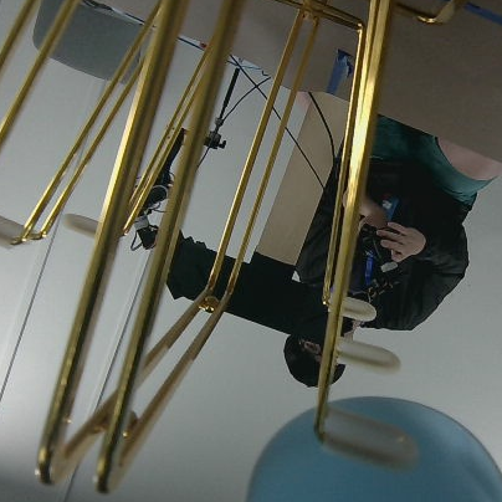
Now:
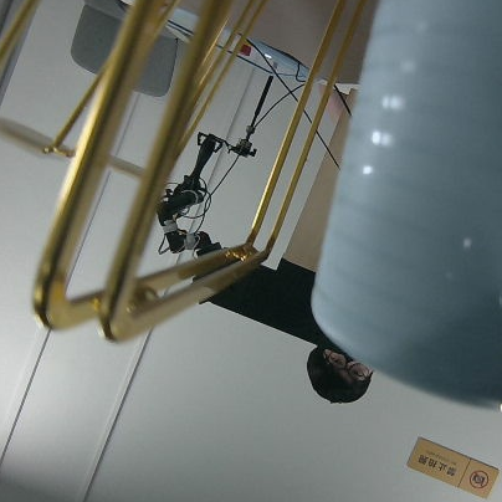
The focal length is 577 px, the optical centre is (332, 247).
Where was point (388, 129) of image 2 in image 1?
moved
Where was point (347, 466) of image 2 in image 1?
hidden
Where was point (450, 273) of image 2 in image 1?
moved
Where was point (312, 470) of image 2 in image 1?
hidden
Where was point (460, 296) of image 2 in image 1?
moved
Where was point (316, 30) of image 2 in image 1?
[277, 49]
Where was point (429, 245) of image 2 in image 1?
moved
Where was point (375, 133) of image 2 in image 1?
moved
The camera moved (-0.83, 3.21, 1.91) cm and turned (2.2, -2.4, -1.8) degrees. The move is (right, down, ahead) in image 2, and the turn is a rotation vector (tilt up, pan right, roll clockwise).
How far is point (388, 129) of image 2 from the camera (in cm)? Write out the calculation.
Same point in image 1: it moved, so can't triangulate
Depth ≈ 12.3 cm
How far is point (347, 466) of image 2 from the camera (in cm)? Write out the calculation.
Same point in image 1: hidden, so can't triangulate
Depth ≈ 260.3 cm
